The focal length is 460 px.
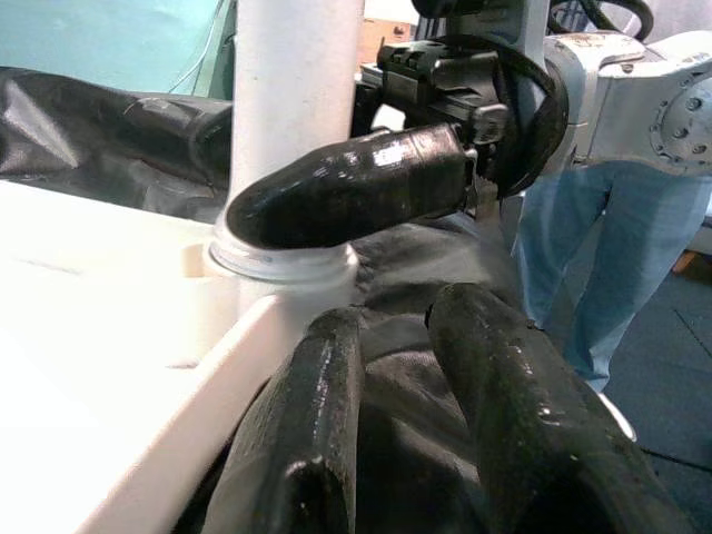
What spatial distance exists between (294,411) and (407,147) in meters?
0.081

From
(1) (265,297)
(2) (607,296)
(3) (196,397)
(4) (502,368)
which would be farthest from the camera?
(2) (607,296)

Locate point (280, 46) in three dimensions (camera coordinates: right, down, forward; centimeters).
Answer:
(-2.2, -5.9, 12.1)

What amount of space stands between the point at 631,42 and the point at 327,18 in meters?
0.154

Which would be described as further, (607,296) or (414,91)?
(607,296)

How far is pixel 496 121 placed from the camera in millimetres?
143

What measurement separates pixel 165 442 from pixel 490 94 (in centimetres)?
13.9

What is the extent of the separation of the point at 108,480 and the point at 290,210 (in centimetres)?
6.8

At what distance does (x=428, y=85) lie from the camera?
14.9 cm

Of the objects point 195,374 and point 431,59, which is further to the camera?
point 431,59

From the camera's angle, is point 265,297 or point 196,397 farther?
point 265,297

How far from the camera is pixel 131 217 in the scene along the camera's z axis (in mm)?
187

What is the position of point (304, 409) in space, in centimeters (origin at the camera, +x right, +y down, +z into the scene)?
(-0.8, 2.0, 6.4)

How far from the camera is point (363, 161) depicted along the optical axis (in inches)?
4.54

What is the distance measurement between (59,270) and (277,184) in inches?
5.74

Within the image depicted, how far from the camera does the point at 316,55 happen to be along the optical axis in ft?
0.403

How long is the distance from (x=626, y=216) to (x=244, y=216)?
0.881 metres

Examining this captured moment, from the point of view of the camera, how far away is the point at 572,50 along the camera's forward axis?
18.2 centimetres

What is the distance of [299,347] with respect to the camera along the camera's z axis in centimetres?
8.2

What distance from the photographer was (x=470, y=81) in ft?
0.488

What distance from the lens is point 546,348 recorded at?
2.78 inches

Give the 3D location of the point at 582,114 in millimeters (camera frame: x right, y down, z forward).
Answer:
(91, -63, 186)

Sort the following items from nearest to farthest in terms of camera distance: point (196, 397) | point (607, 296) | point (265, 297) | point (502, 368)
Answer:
1. point (502, 368)
2. point (196, 397)
3. point (265, 297)
4. point (607, 296)
